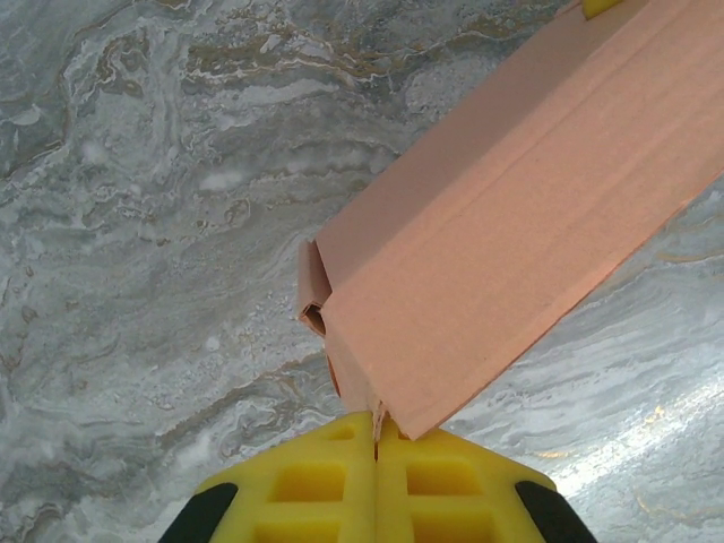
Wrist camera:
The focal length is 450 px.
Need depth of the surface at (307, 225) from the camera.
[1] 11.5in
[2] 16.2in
1

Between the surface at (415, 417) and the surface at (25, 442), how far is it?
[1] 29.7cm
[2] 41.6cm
2

